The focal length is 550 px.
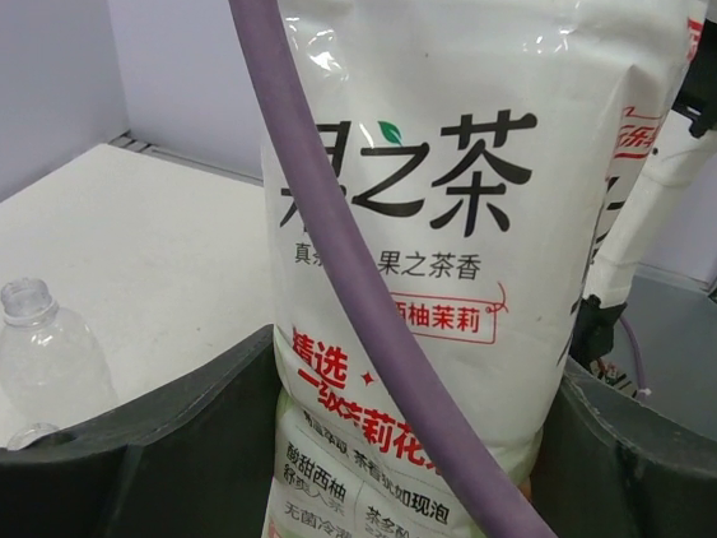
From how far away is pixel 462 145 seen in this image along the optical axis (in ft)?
0.271

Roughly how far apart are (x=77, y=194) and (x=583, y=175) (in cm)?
88.6

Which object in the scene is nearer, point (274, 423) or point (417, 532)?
point (417, 532)

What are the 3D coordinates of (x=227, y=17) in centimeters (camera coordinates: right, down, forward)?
(-19.4, -37.8, 85.6)

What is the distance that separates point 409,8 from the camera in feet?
0.271

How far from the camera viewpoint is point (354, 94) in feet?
0.295

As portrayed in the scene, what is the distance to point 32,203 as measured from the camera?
0.817 m

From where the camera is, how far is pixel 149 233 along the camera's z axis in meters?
0.789

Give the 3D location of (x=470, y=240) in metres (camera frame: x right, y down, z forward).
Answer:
(0.018, -0.004, 0.085)

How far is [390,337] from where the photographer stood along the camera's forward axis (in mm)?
84

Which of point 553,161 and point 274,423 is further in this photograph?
point 274,423

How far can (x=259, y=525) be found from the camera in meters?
0.123

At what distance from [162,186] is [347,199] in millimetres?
848

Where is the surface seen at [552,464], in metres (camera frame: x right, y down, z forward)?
(0.037, 0.037, 0.101)

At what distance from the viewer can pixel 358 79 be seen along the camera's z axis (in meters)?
0.089

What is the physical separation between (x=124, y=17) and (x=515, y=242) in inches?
39.63

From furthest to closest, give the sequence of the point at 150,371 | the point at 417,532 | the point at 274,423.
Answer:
1. the point at 150,371
2. the point at 274,423
3. the point at 417,532

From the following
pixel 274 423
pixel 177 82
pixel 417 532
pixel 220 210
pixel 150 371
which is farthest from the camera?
pixel 177 82

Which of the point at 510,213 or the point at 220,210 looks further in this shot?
the point at 220,210

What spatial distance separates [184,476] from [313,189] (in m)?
0.048

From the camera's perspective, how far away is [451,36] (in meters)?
0.080

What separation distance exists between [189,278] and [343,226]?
0.675m

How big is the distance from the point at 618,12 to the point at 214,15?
89.9 centimetres
